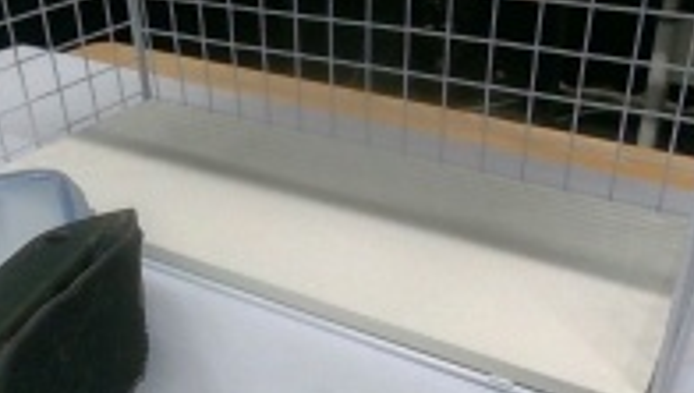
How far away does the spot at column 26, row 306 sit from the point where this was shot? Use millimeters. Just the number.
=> 74
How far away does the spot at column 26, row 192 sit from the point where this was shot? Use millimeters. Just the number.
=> 329
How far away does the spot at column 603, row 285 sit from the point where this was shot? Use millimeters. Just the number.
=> 353
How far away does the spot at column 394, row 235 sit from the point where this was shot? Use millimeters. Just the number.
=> 396
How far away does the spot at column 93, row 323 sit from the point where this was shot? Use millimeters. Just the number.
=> 83
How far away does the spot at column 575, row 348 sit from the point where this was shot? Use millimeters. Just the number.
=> 314
